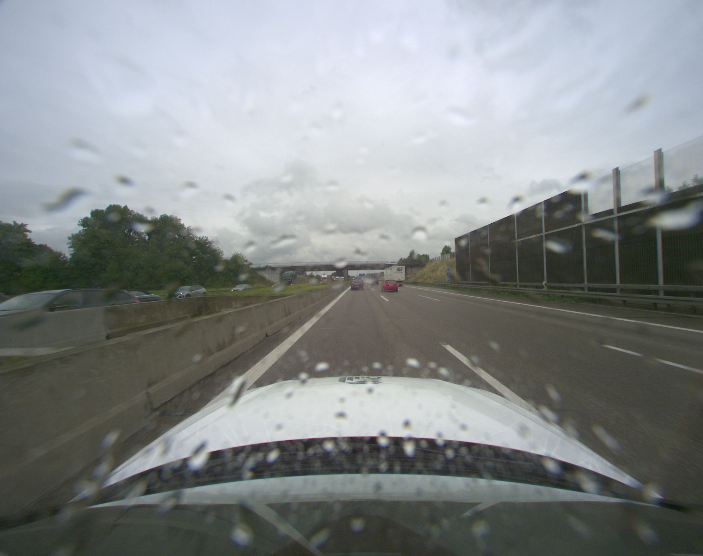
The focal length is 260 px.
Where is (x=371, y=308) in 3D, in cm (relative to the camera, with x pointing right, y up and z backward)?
(81, -168, -1410)

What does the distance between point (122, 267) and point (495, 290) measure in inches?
3402

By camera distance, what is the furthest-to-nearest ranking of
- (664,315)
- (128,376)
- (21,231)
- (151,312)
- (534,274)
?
(21,231)
(534,274)
(664,315)
(151,312)
(128,376)

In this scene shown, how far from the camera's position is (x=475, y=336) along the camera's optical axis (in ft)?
22.8

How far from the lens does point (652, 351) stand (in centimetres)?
535

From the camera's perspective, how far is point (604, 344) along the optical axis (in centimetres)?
589

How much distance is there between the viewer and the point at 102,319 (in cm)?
657

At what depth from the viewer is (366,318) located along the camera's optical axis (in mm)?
10269

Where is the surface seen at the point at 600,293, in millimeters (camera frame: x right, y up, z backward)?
(12869, -883, -13884)

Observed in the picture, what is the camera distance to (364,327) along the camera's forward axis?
27.5ft

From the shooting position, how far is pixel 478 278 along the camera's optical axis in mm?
31437

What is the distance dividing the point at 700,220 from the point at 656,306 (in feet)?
13.3

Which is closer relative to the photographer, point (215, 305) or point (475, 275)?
point (215, 305)

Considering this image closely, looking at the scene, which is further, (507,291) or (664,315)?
(507,291)

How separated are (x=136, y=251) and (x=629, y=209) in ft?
318

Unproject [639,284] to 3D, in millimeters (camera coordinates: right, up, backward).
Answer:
(14220, -373, -13205)

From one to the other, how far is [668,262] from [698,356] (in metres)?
10.8

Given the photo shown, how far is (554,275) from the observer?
62.5 ft

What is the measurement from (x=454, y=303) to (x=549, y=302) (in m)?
5.60

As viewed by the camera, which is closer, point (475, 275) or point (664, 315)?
point (664, 315)

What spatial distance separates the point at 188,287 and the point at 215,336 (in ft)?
239

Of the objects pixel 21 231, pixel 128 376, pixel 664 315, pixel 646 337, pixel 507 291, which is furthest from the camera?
pixel 21 231

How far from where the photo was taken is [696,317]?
9.92 m
